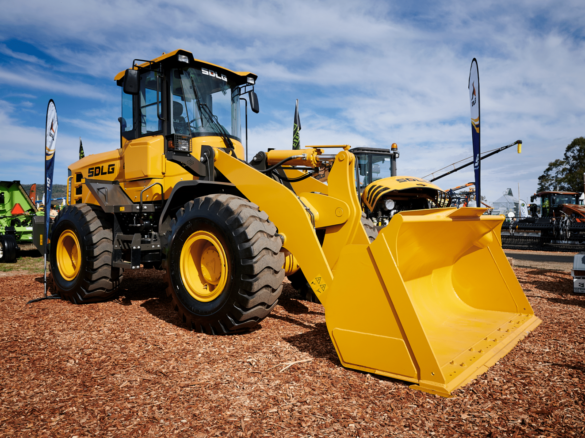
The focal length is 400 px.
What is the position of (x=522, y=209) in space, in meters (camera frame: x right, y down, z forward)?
(20.82, -0.90, 35.79)

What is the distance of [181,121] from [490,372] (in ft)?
14.7

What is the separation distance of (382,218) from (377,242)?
6.79 metres

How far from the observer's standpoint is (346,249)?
310 centimetres

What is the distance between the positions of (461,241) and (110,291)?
4.59 m

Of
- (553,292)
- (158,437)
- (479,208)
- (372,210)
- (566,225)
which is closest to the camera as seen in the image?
(158,437)

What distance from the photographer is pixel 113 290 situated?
563 centimetres

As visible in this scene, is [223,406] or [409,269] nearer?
[223,406]

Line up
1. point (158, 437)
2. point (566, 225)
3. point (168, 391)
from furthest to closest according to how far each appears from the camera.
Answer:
1. point (566, 225)
2. point (168, 391)
3. point (158, 437)

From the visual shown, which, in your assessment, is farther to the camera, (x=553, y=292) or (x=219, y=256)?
(x=553, y=292)

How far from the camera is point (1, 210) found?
1433 cm

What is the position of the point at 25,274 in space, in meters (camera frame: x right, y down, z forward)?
(-6.19, 1.30, 9.40)

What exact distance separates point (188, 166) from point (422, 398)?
384 cm

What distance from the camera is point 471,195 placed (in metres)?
20.4

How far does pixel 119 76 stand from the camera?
19.9 ft

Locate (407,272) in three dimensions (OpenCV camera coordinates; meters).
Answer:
(1.11, 0.52, 3.86)

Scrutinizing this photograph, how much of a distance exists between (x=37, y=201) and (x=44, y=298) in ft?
62.1

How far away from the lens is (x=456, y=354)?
303 cm

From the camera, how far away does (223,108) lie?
5668mm

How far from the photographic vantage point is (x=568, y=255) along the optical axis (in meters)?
13.6

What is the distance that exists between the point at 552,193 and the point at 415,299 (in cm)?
2365

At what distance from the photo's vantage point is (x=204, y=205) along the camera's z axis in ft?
13.4

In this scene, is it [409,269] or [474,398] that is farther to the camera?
[409,269]
